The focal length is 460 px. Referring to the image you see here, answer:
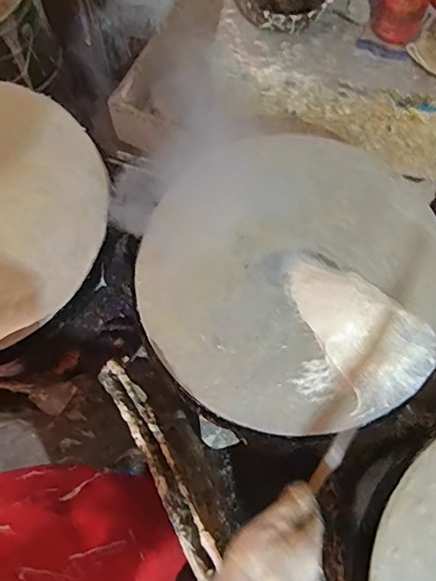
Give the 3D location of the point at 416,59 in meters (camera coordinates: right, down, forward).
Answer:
(0.294, -0.341, 0.687)

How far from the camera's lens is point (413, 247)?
562mm

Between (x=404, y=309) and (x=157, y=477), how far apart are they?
14.50 inches

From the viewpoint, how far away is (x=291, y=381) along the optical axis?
51.5 cm

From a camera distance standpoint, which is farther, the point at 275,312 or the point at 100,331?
the point at 100,331

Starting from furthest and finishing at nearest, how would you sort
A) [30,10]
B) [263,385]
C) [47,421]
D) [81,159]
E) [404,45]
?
[47,421] > [30,10] > [404,45] > [81,159] > [263,385]

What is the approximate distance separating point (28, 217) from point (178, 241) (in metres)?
0.19

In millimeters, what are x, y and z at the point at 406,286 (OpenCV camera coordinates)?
(226, -5, 546)

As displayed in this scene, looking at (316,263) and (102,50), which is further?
(102,50)

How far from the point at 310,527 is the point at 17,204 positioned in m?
0.51

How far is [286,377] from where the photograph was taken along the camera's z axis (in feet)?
1.70

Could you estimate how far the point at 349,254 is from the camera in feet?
1.83

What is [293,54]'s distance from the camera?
70.1cm

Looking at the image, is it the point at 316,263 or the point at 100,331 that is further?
the point at 100,331

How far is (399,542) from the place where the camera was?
45.6 cm

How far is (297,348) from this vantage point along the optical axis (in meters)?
0.53

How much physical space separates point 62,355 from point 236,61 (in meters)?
0.51

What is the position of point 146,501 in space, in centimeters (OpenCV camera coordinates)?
(-10.5, 31.4, 68.0)

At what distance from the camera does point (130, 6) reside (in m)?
1.50

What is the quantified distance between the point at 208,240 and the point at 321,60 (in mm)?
361

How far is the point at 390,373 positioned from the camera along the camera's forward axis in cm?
51.1

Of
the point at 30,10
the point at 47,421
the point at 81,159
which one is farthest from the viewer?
the point at 47,421

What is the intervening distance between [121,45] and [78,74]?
0.823ft
